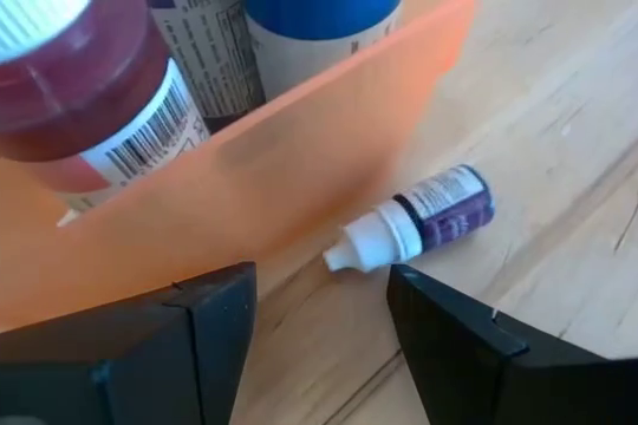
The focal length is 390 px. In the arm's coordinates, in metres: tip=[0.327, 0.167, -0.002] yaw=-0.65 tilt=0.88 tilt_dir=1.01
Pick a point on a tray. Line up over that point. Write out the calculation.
Tray: at (297, 130)
Going straight down, the gripper lands at: (330, 285)
Error right in the image ~ -0.005 m
Error up in the image ~ 0.013 m
Image right, in the arm's axes = (cos(yaw), sin(yaw)) = (cos(-0.65), sin(-0.65)) = (0.796, -0.605)
Image up, in the arm's axes = (-sin(yaw), cos(yaw)) = (0.605, 0.796)
Move = error right * image right + error up * image up = -0.005 * (0.796, -0.605) + 0.013 * (0.605, 0.796) = (0.004, 0.013) m
New position = tip + move = (0.327, 0.167) + (0.004, 0.013) = (0.331, 0.180) m
Distance to move = sqrt(0.004**2 + 0.013**2) = 0.014 m
Lined up before moving (within 0.02 m)? 0.014 < 0.02, so yes
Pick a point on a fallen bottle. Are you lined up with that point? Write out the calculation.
Fallen bottle: at (415, 222)
Going straight down, the gripper lands at: (330, 285)
Error right in the image ~ 0.024 m
Error up in the image ~ 0.010 m
Image right, in the arm's axes = (cos(yaw), sin(yaw)) = (cos(-0.65), sin(-0.65)) = (0.796, -0.605)
Image up, in the arm's axes = (-sin(yaw), cos(yaw)) = (0.605, 0.796)
Move = error right * image right + error up * image up = 0.024 * (0.796, -0.605) + 0.010 * (0.605, 0.796) = (0.025, -0.007) m
New position = tip + move = (0.327, 0.167) + (0.025, -0.007) = (0.352, 0.160) m
Distance to move = sqrt(0.025**2 + (-0.007)**2) = 0.026 m
Lined up (within 0.02 m)? 0.026 >= 0.02, so no
